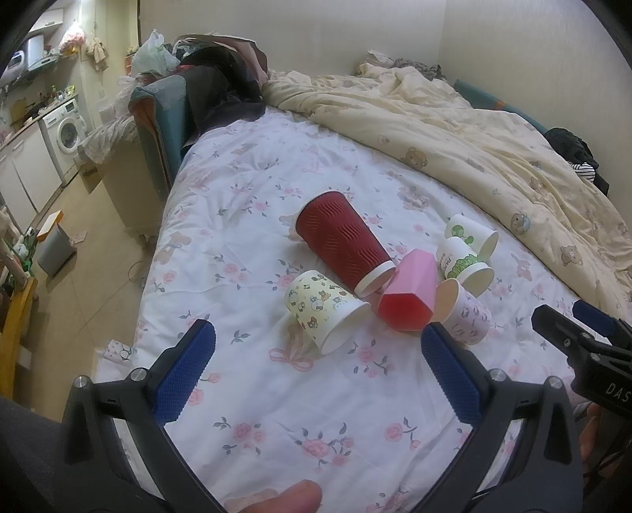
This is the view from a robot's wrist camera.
Q1. is the spot at column 212, row 171 closer than 100 cm to the camera
A1. Yes

Q2. Which of the two, the spot at column 213, row 361 or the spot at column 402, row 330, is further from the camera?
A2. spot at column 402, row 330

Q3. Please tell me whether the spot at column 367, row 85 or the spot at column 408, row 216 is farther from the camera.
A3. spot at column 367, row 85

Q4. Determine whether the spot at column 285, row 62 is positioned at a distance of less than 200 cm from the camera.
A4. Yes

Q5. Let me know the depth of the spot at column 445, row 188. Use cm. A rough figure will do.
A5. 48

Q6. Please estimate how far the spot at column 212, row 171 lies from the spot at column 367, row 85. Use cm. A rough figure will do.
A6. 100

